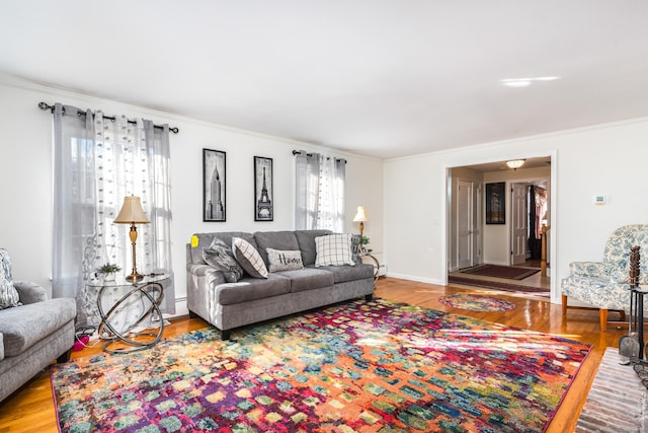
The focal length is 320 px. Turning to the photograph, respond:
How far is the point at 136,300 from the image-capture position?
11.0 ft

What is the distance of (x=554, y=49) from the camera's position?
227 cm

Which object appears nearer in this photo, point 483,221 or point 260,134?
point 260,134

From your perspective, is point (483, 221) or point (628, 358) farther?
point (483, 221)

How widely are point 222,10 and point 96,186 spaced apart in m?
2.32

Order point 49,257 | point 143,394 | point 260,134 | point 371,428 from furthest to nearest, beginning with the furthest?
point 260,134 > point 49,257 > point 143,394 > point 371,428

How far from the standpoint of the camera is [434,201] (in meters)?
5.79

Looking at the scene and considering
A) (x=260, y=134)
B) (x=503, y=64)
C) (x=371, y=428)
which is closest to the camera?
(x=371, y=428)

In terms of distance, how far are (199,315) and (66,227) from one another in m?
1.54

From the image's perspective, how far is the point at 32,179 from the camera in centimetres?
296

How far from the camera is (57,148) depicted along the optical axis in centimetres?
300

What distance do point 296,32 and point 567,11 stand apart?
1.60 metres

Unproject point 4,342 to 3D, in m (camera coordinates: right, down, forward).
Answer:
(-1.90, 0.75, 1.91)

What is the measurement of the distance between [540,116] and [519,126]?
0.43 m

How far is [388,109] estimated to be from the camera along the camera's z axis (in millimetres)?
3539

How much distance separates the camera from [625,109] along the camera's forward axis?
3533 millimetres

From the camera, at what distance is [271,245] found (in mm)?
4211

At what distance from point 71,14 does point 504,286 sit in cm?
642

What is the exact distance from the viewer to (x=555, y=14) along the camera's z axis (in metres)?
1.88

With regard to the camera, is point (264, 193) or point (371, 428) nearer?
point (371, 428)

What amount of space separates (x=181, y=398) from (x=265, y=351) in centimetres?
83

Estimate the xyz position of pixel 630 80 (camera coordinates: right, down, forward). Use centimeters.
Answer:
(266, -118, 279)

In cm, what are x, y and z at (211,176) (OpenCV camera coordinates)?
(-144, -51, 412)
